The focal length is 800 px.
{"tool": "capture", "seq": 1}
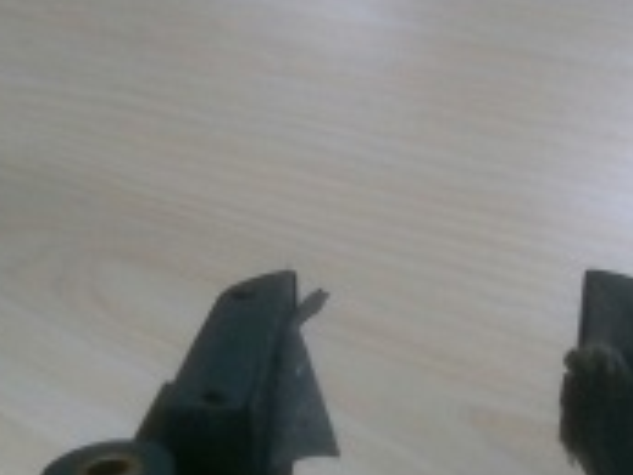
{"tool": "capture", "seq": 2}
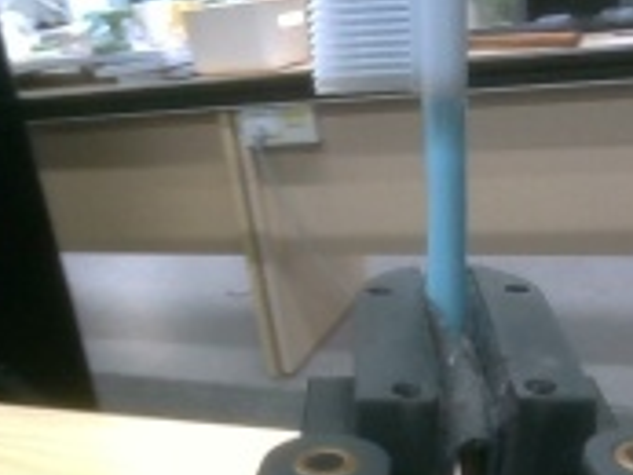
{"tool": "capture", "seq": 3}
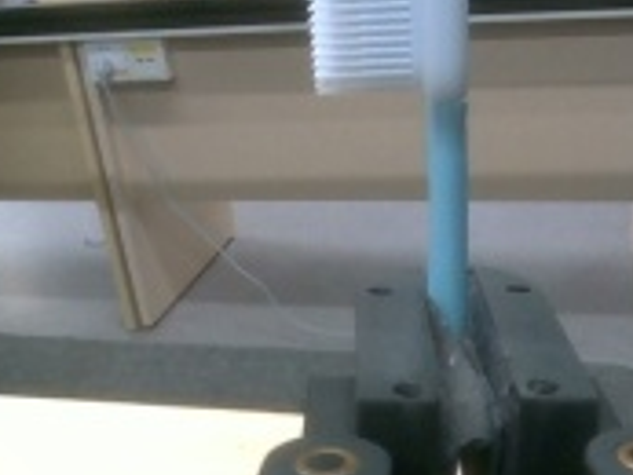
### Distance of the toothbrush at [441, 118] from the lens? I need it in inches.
Roughly 3.8 inches.

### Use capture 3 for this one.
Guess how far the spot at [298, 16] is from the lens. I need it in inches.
Depth: 40.4 inches.

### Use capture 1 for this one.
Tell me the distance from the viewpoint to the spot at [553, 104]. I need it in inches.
Approximately 14.3 inches.

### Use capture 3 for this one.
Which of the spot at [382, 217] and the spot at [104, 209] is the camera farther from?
That would be the spot at [382, 217].

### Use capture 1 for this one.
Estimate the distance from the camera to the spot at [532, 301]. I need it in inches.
Somewhere near 10.5 inches.

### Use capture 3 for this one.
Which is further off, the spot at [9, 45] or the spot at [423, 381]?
It's the spot at [9, 45].

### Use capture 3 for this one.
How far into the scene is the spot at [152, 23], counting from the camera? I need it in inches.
It's 42.3 inches away.

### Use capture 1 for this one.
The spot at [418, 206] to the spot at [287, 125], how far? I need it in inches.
About 3.4 inches, straight-line.

